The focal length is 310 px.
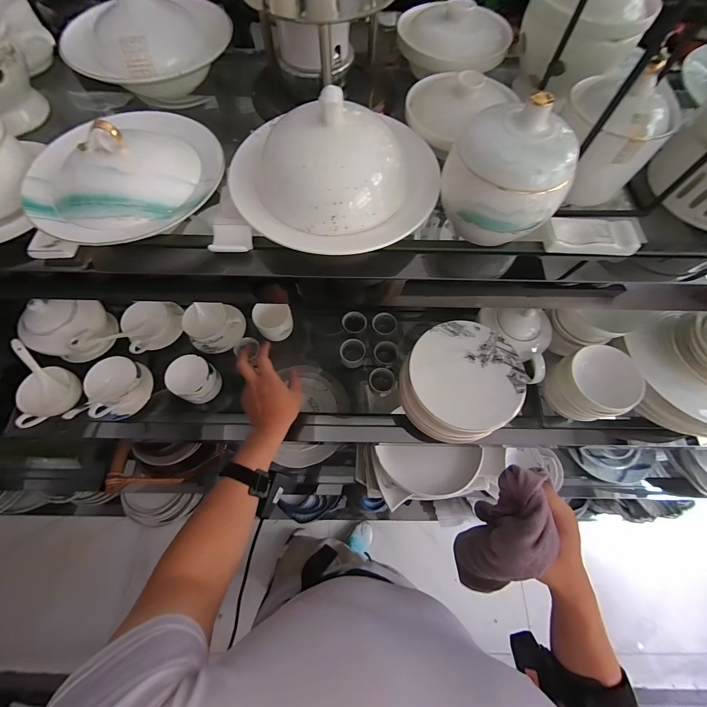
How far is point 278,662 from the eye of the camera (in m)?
0.205

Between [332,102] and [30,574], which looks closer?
[332,102]

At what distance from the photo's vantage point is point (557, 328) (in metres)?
0.580

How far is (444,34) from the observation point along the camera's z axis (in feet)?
1.233

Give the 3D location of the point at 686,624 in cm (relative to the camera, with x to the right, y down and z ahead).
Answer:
(131.3, 106.9, 121.7)

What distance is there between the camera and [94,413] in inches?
21.09

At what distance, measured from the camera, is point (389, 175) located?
0.288m

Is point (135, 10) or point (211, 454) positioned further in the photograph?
point (211, 454)

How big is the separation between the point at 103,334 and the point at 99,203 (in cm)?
40.7

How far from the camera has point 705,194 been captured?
29.2 cm

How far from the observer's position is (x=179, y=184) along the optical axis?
0.917ft

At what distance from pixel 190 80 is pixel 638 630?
7.162 feet

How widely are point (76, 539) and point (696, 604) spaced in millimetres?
2694

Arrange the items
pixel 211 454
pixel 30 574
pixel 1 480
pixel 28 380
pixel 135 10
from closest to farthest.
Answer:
1. pixel 135 10
2. pixel 28 380
3. pixel 211 454
4. pixel 1 480
5. pixel 30 574

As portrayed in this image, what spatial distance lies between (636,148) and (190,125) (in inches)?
15.88

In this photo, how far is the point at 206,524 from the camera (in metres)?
0.402

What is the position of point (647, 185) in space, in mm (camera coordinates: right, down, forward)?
(313, -178, 328)

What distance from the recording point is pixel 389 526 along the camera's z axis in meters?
1.369

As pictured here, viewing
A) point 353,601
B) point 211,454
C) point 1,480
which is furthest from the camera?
point 1,480

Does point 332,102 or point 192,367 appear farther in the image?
point 192,367

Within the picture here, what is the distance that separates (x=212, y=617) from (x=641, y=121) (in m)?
0.666

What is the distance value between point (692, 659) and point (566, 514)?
5.464 ft

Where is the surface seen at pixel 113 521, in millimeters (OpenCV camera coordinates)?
(-1166, 816, 1497)
